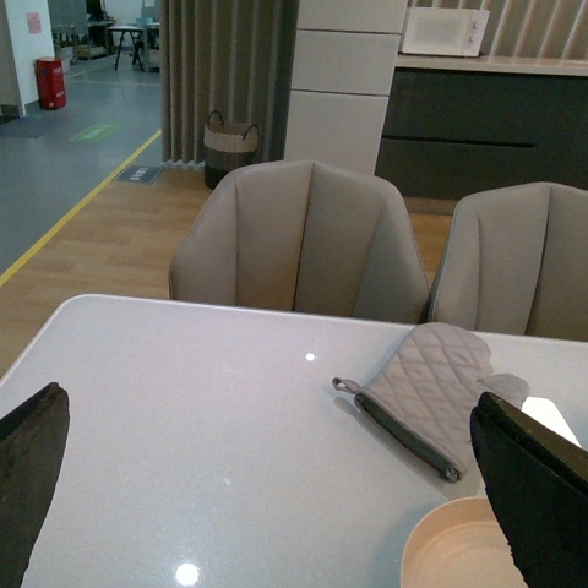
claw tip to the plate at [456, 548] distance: 16.9 inches.
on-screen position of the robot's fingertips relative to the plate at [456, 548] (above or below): Above.
